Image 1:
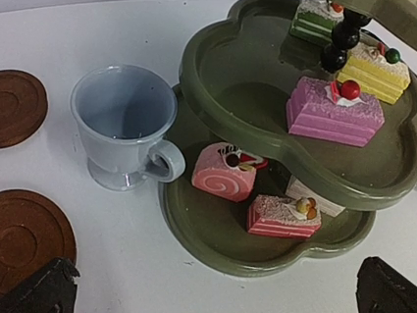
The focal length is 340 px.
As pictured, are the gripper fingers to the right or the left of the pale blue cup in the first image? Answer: Right.
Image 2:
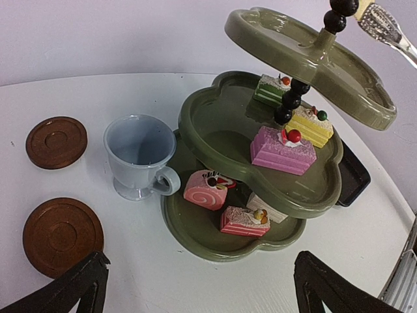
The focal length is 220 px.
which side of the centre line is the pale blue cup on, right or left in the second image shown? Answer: Left.
